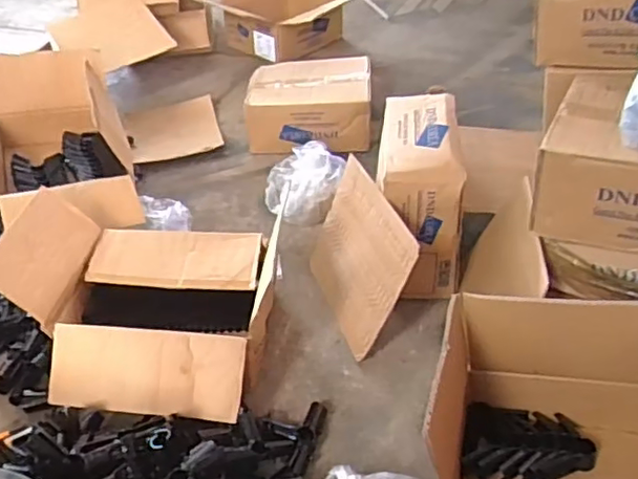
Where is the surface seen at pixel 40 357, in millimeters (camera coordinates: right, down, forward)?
(-487, 207, 1046)

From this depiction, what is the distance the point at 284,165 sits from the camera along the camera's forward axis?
5.071ft

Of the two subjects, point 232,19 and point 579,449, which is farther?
point 232,19

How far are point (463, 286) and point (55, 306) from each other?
0.772 metres

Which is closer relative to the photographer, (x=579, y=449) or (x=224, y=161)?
(x=579, y=449)

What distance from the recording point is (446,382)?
726 mm

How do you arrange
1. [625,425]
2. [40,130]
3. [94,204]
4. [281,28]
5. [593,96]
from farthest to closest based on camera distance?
1. [281,28]
2. [40,130]
3. [94,204]
4. [593,96]
5. [625,425]

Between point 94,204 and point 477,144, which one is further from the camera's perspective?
point 477,144

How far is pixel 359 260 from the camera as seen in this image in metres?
1.162

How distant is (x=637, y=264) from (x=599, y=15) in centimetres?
43.2

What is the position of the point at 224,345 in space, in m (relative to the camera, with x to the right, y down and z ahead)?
(-0.152, 0.170, 0.968)

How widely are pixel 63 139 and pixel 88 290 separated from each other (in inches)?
23.29

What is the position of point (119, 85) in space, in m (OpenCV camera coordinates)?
(-0.709, -0.542, 2.203)

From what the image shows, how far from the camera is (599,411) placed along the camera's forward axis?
857 millimetres

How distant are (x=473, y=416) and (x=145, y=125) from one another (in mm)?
1336

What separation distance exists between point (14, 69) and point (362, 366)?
1124 mm

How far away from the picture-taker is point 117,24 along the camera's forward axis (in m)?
1.991

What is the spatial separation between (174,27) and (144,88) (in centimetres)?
23.3

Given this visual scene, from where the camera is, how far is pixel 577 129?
3.042 feet

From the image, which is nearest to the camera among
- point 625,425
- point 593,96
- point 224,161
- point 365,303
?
point 625,425

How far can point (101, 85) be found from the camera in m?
1.533

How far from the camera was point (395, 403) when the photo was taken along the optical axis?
1017mm

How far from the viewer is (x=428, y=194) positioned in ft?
3.558
